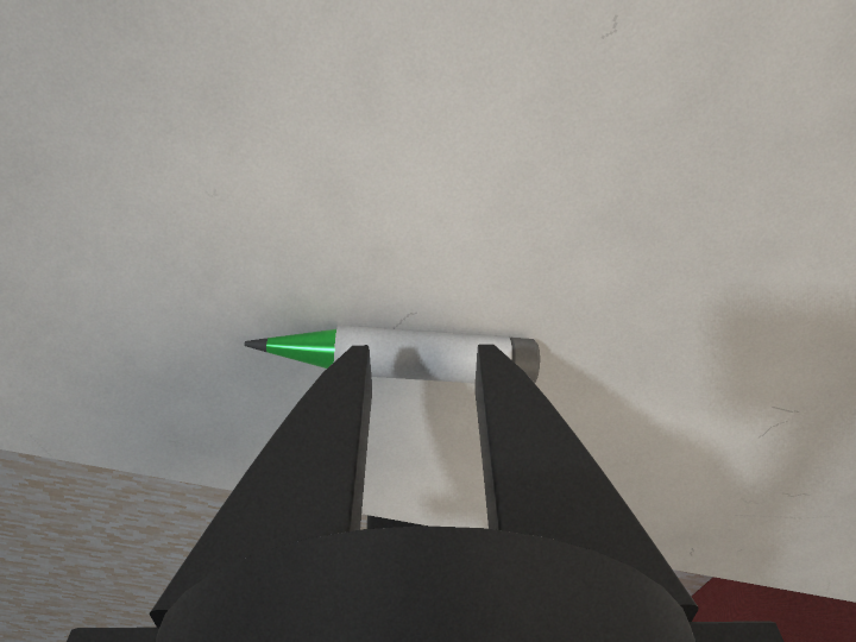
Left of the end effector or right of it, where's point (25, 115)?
I'd say left.
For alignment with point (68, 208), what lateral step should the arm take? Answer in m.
0.092 m to the left or so.
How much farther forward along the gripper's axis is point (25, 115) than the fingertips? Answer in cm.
Point (25, 115) is 2.8 cm ahead.
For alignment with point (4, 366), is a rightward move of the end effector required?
No
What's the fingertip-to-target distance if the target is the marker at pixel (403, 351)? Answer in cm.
The marker at pixel (403, 351) is 1.9 cm away.
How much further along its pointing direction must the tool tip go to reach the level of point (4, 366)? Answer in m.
0.027 m or so.
